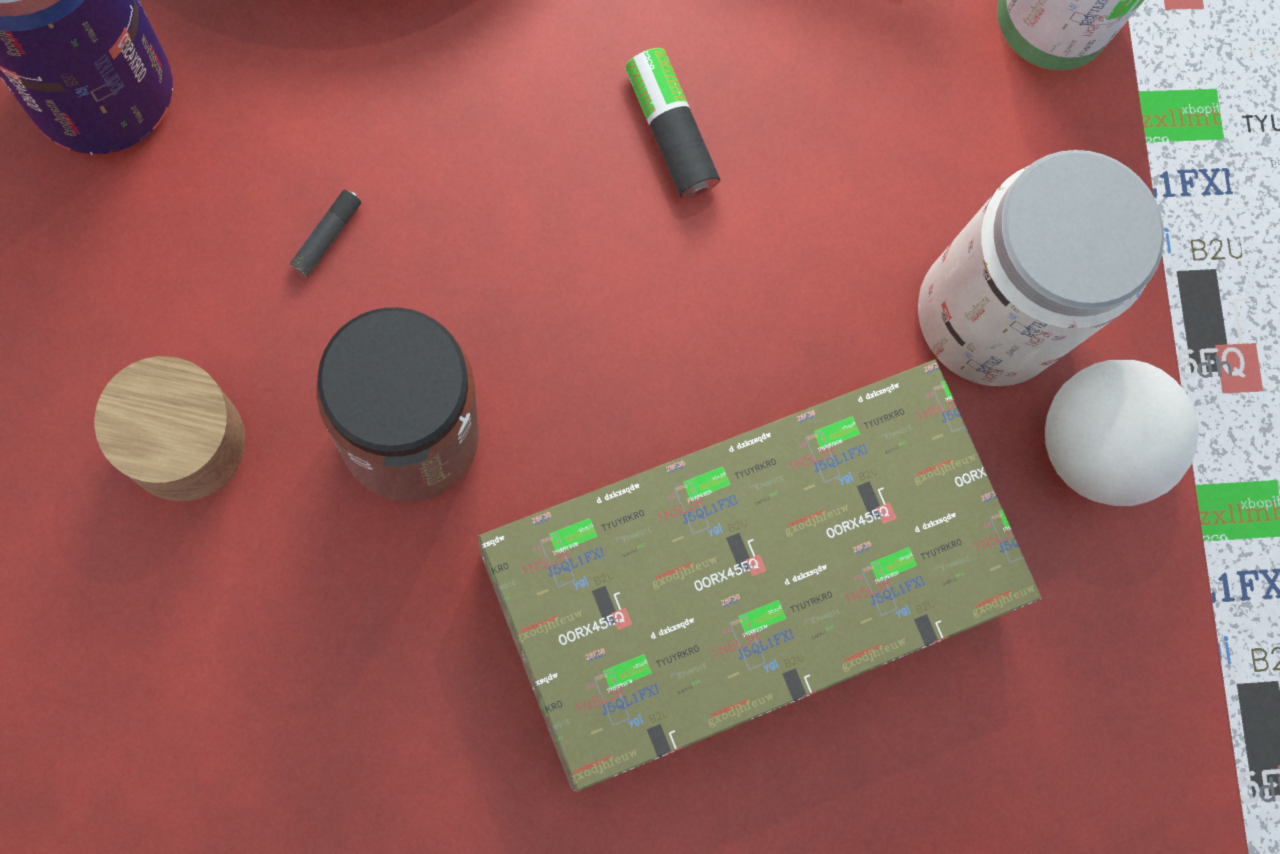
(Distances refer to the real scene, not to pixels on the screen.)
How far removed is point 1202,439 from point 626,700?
0.933 metres

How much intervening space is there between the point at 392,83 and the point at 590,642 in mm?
293

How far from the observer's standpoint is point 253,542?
710mm

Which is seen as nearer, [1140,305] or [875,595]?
[875,595]

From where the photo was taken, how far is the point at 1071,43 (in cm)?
76.1

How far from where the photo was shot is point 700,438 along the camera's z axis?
0.737 meters

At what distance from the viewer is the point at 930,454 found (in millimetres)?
681

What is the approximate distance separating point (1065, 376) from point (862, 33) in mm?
197

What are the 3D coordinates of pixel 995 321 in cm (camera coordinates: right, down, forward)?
(15.1, -4.5, 67.1)

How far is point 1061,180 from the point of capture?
2.093 ft

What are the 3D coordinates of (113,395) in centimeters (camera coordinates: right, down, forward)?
(-22.3, -1.3, 67.0)

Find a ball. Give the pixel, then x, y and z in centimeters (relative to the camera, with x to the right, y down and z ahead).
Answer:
[1121, 432], at (20.9, 0.2, 68.7)

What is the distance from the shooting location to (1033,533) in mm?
741

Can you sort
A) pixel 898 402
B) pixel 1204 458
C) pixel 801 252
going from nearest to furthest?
pixel 898 402 → pixel 801 252 → pixel 1204 458

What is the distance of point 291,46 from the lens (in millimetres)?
760

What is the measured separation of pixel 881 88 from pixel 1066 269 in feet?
0.623

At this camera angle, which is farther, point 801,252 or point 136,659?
point 801,252

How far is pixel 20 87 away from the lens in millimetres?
669
